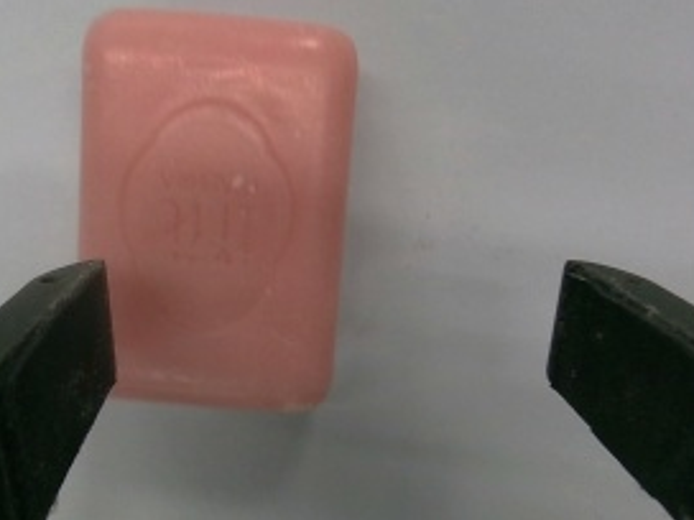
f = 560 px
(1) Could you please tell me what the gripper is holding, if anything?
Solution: The gripper doesn't appear to be holding anything, as its jaws are open.
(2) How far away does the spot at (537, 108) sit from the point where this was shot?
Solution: 131mm.
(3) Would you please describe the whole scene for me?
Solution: A pinkish, rounded rectangular block that looks like a bar of soap lies on a plain pale grey surface, with an oval design pressed into its top. Two dark gripper fingers come in from the left and right edges, and the left one overlaps the block in view. The rest of the surface looks mostly empty.
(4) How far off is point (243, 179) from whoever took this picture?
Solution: 100mm.
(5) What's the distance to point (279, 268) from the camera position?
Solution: 104mm.
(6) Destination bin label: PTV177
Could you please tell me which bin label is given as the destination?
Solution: The destination bin label is PTV177.
